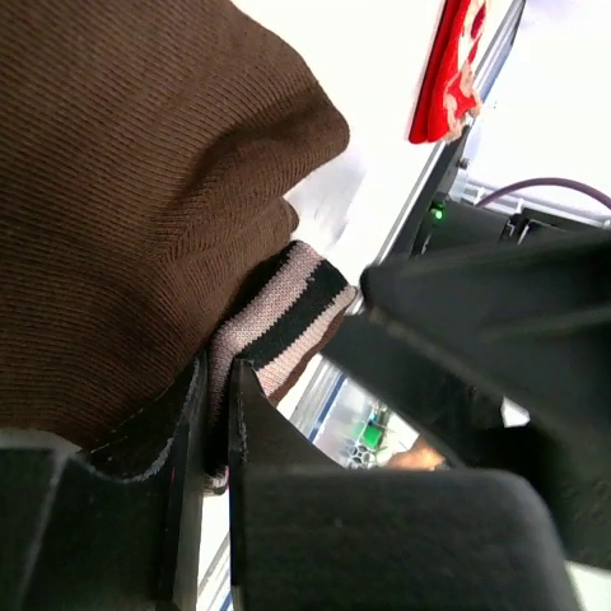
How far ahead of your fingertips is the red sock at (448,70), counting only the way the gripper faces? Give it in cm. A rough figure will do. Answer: Approx. 19 cm.
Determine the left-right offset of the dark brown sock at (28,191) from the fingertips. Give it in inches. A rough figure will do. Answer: Approximately 1 in left.
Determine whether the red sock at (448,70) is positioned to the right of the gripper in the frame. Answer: yep
